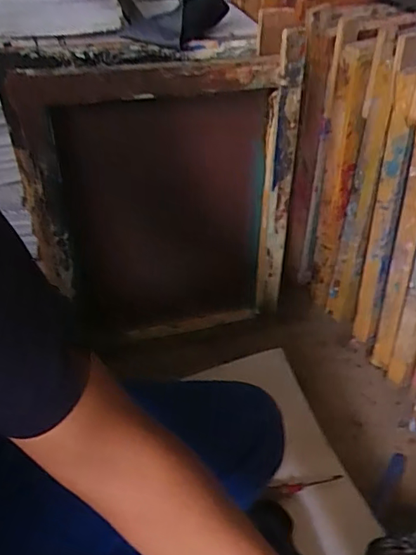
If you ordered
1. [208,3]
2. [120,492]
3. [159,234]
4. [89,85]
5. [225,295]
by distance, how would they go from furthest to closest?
[225,295], [159,234], [208,3], [89,85], [120,492]

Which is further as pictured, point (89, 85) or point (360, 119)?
point (360, 119)

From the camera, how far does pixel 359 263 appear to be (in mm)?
847

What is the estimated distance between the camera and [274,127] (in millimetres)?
719

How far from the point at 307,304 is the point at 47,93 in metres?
0.581

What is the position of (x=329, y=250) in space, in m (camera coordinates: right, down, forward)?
(0.216, -0.047, 0.890)

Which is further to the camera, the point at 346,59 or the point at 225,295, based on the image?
the point at 225,295

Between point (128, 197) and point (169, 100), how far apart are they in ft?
0.491

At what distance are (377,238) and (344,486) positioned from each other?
0.376m

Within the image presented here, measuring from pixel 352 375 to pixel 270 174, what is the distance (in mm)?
387

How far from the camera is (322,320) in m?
0.942

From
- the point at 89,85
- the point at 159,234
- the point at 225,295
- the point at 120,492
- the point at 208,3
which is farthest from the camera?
the point at 225,295

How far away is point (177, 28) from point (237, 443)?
527 mm

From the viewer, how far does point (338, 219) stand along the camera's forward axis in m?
0.847

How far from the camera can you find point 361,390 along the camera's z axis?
85.5cm

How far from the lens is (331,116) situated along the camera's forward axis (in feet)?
2.519

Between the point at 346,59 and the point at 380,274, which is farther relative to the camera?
the point at 380,274

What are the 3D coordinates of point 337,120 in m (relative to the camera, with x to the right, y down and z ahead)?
(0.192, -0.231, 0.756)

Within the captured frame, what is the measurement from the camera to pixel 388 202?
74.0cm

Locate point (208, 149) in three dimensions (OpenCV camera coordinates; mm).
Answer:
(1, -174, 704)

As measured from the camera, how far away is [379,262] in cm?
79.9

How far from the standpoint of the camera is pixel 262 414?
66.4cm

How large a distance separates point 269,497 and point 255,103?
0.542 m
